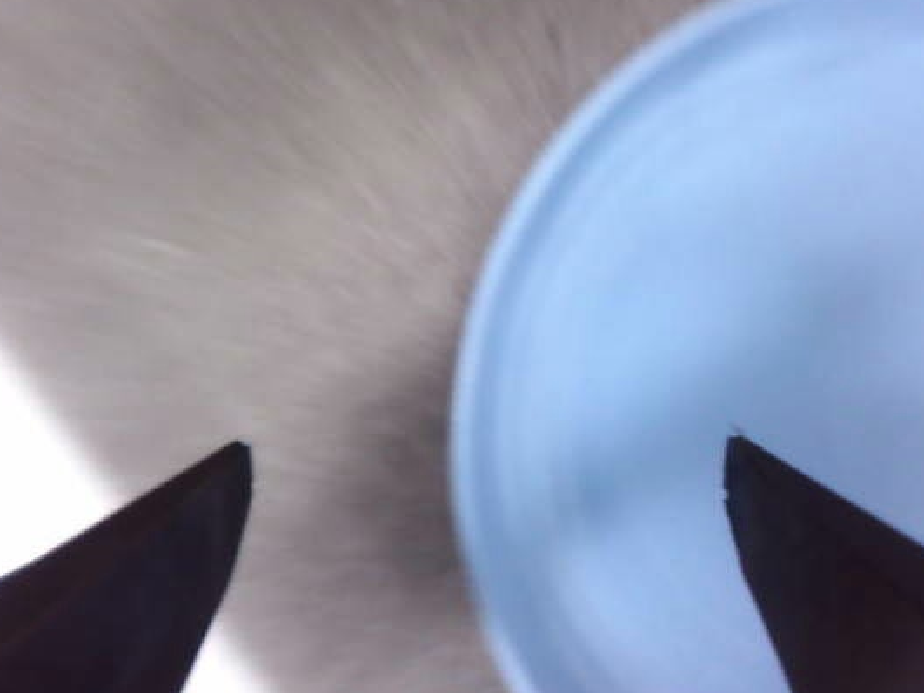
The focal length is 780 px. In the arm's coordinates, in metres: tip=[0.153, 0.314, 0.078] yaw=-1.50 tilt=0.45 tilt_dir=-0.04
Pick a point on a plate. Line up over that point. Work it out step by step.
Plate: pixel (754, 209)
Spot straight below the gripper: (482, 435)
Gap right in the image ≈ 0.064 m
Gap up in the image ≈ 0.052 m
Image right, in the arm's axes = (cos(yaw), sin(yaw)) = (cos(-1.50), sin(-1.50)) = (0.071, -0.997)
Image up, in the arm's axes = (-sin(yaw), cos(yaw)) = (0.997, 0.071)
Move = gap right × image right + gap up × image up = 0.064 × (0.071, -0.997) + 0.052 × (0.997, 0.071) = (0.056, -0.060) m
Goal = tip + move = (0.153, 0.314) + (0.056, -0.060) = (0.209, 0.254) m
Distance to move = √(0.056² + (-0.060)²) = 0.082 m
Lined up before moving (within 0.02 m)? 0.082 ≥ 0.02, so no
